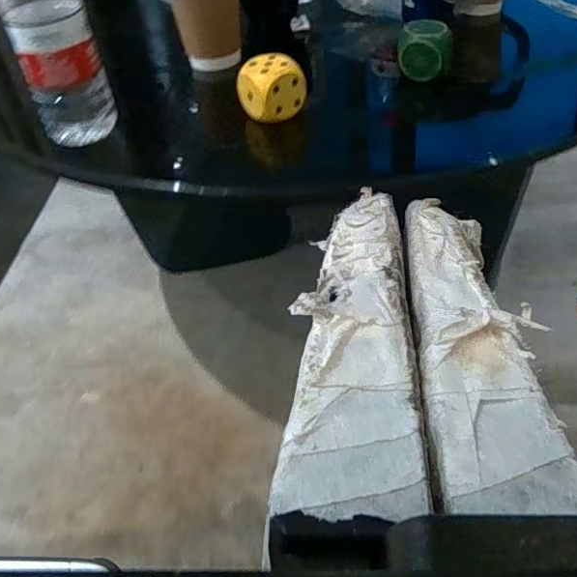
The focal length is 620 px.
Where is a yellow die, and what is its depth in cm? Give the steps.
Location: (272, 91)
Endpoints: (271, 53), (271, 122)
Span in the image = 122 - 53 = 69 px
Real span ≈ 6.5 cm
Distance = focal length · real span / span in the image = 620 · 6.5 / 69 = 58.4 cm
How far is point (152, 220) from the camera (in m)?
1.015
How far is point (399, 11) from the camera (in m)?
0.796
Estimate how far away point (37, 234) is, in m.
1.216
